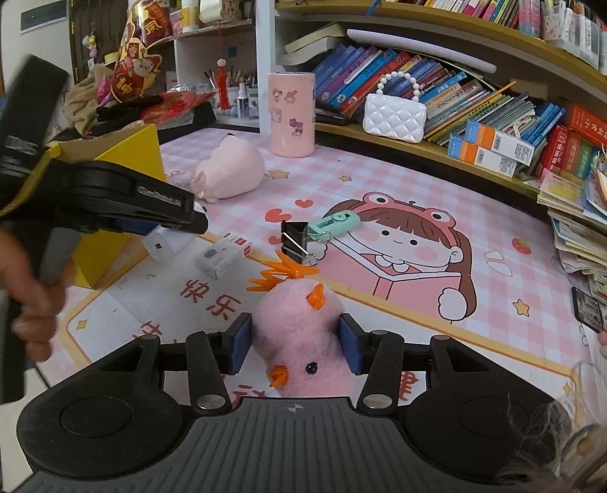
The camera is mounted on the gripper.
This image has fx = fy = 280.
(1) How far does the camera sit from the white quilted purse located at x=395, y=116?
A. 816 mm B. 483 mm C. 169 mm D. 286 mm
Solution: B
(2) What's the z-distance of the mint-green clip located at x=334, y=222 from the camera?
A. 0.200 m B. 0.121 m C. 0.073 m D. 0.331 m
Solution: D
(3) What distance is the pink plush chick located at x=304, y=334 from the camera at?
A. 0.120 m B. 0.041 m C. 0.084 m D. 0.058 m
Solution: A
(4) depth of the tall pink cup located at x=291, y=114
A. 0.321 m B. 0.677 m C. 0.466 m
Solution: C
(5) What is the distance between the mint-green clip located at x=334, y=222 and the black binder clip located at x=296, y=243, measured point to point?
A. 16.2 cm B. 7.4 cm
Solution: B
